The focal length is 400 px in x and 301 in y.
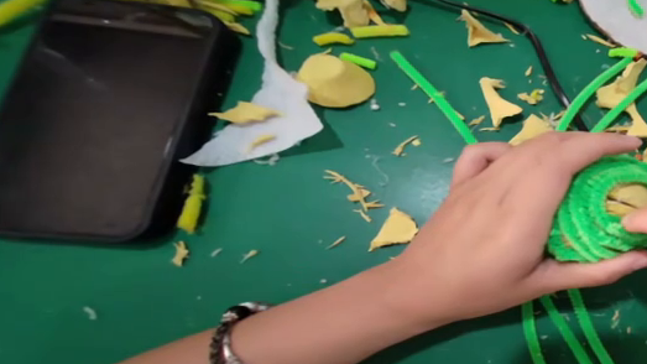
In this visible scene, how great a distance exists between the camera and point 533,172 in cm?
12.9

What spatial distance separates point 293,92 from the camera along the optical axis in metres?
0.279

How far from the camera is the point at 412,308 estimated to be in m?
0.163

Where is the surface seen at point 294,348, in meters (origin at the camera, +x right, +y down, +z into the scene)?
(-0.014, 0.086, 0.184)

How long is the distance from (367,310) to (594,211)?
0.105 meters

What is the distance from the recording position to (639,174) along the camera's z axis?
0.411 ft

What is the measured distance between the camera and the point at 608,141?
0.405 feet

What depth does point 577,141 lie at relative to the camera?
0.126 m

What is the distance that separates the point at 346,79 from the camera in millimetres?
266

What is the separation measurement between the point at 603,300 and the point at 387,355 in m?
0.119

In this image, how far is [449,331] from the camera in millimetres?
204

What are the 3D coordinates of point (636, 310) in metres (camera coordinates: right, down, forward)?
(0.146, 0.089, 0.167)

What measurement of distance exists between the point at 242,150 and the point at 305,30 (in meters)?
0.102

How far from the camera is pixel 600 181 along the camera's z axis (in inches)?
4.79

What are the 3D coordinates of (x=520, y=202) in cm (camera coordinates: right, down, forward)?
(5.8, 0.7, 13.2)
